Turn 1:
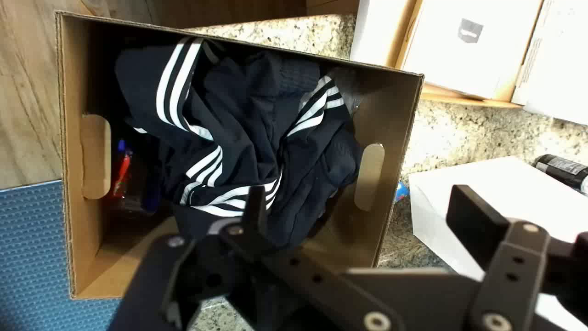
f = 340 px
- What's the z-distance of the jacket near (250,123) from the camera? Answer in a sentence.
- From the viewpoint of this photo, the jacket near (250,123) is 392 millimetres away.
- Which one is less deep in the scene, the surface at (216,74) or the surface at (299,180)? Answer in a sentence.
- In the comparison between the surface at (216,74) and the surface at (299,180), the closer to the camera is the surface at (216,74).
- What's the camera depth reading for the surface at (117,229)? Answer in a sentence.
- The surface at (117,229) has a depth from the camera of 550 millimetres.
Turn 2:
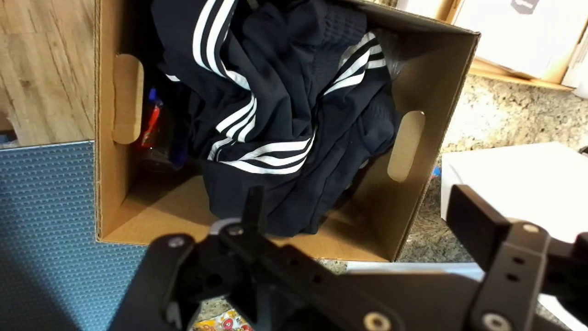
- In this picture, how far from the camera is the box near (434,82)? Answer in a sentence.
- The distance between the lens and the box near (434,82) is 450 millimetres.
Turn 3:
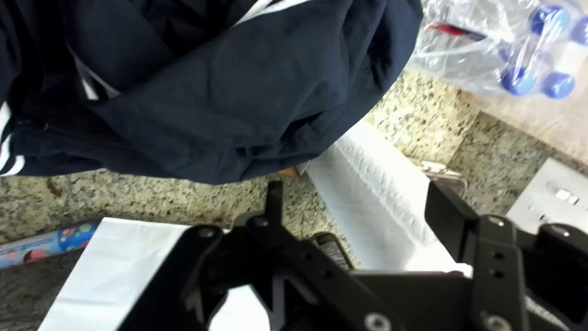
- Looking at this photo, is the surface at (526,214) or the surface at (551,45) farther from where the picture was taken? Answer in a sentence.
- In terms of distance to the camera, between the surface at (526,214) and the surface at (551,45) the larger belongs to the surface at (526,214).
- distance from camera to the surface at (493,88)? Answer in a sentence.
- Measured from the camera, the surface at (493,88) is 411 millimetres away.
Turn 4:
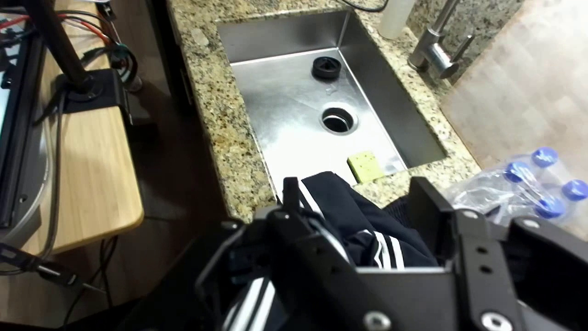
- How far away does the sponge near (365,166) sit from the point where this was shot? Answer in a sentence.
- Looking through the camera, the sponge near (365,166) is about 782 millimetres away.
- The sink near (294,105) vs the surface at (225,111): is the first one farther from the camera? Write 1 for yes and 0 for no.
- 1
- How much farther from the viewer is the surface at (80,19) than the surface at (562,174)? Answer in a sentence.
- Along the optical axis, the surface at (80,19) is offset behind the surface at (562,174) by 85 millimetres.
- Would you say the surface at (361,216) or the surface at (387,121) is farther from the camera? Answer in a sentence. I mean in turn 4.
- Depth comparison of the surface at (361,216) and the surface at (387,121): the farther is the surface at (387,121).
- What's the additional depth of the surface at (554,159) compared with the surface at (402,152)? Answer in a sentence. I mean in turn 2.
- Measured from the camera, the surface at (554,159) sits behind the surface at (402,152) by 178 millimetres.
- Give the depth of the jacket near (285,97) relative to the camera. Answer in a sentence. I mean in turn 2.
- The jacket near (285,97) lies at roughly 372 millimetres from the camera.
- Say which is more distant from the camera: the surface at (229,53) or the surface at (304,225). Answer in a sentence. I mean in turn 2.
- Between the surface at (229,53) and the surface at (304,225), the greater distance from the camera belongs to the surface at (304,225).
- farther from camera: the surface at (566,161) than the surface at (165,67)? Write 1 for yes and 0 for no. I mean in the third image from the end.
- 1
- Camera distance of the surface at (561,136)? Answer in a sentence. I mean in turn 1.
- As far as I can tell, the surface at (561,136) is 861 millimetres from the camera.
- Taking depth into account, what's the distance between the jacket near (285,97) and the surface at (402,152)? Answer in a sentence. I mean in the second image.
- The 3D distance between the jacket near (285,97) and the surface at (402,152) comes to 200 millimetres.
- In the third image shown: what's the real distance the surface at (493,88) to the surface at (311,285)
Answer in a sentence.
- distance from the surface at (493,88) to the surface at (311,285) is roughly 424 millimetres
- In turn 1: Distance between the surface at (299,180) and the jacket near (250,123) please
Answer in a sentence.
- The distance separating the surface at (299,180) and the jacket near (250,123) is roughly 107 millimetres.
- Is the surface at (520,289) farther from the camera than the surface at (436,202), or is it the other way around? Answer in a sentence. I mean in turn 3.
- Of the surface at (520,289) and the surface at (436,202), the one with the larger depth is the surface at (436,202).
